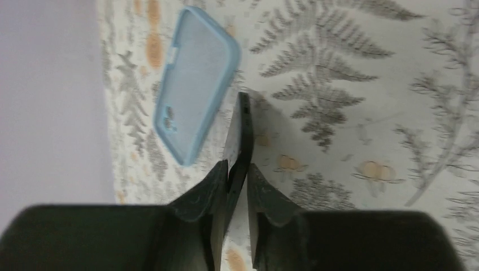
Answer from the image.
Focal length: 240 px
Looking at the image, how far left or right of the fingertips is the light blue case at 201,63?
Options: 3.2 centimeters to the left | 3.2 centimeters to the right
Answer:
3.2 centimeters to the left
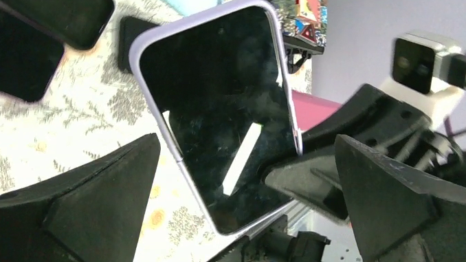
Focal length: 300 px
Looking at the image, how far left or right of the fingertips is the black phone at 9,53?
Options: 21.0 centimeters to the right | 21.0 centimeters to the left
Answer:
21.0 centimeters to the left
